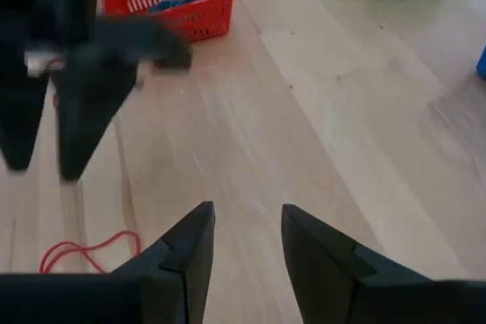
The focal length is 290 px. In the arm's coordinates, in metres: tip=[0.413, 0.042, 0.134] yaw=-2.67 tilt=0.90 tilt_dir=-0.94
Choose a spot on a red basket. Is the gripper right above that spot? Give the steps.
Red basket: at (198, 19)
Going straight down, the gripper lands at: (271, 274)
Error right in the image ~ -0.059 m
Error up in the image ~ 0.272 m
Image right, in the arm's axes = (cos(yaw), sin(yaw)) = (cos(-2.67), sin(-2.67)) = (-0.891, -0.454)
Image up, in the arm's axes = (-sin(yaw), cos(yaw)) = (0.454, -0.891)
Move = error right * image right + error up * image up = -0.059 * (-0.891, -0.454) + 0.272 * (0.454, -0.891) = (0.176, -0.216) m
New position = tip + move = (0.413, 0.042) + (0.176, -0.216) = (0.589, -0.174) m
Length of the move = sqrt(0.176**2 + (-0.216)**2) = 0.279 m
Lined up (within 0.02 m)? 0.279 >= 0.02, so no
